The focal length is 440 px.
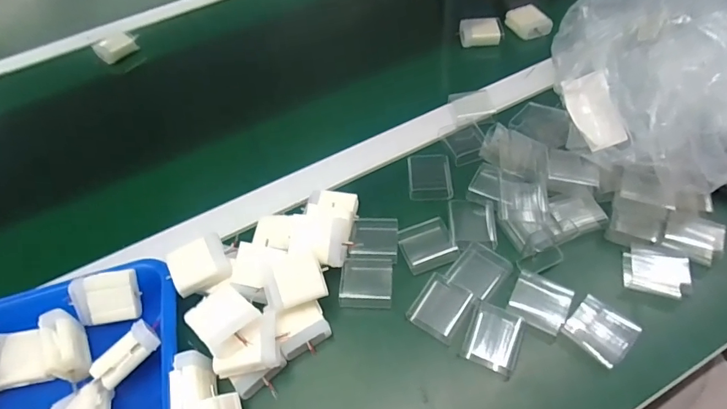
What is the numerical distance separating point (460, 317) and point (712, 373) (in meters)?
0.259

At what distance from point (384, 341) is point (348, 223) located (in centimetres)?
10.4

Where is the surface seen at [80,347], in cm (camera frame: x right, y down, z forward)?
(-22.8, 11.5, 35.1)

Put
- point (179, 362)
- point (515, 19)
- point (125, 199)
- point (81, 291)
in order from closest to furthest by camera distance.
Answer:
point (179, 362), point (81, 291), point (515, 19), point (125, 199)

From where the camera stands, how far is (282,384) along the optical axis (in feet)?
1.123

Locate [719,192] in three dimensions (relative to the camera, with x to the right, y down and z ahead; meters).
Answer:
(0.327, -0.011, 0.400)

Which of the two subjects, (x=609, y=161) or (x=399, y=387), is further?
(x=609, y=161)

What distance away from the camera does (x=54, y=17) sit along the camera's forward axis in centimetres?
78.6

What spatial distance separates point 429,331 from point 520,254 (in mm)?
112

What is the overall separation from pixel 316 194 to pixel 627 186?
0.304 meters

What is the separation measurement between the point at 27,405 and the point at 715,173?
1.969 ft

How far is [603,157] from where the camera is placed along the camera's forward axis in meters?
0.397

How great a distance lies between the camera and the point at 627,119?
0.375m

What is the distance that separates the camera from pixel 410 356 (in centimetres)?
34.6

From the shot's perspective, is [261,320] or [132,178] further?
[132,178]

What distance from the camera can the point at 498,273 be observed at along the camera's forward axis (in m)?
0.369

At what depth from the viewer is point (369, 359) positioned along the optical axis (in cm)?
35.1

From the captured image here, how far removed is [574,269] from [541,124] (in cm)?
15.7

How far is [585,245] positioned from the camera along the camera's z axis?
0.396 meters

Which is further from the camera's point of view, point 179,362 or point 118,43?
point 118,43

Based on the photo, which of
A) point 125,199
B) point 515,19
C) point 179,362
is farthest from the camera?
point 125,199

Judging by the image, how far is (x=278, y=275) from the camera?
35.2 cm

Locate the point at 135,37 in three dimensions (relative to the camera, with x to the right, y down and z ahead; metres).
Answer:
(-0.334, -0.244, 0.637)
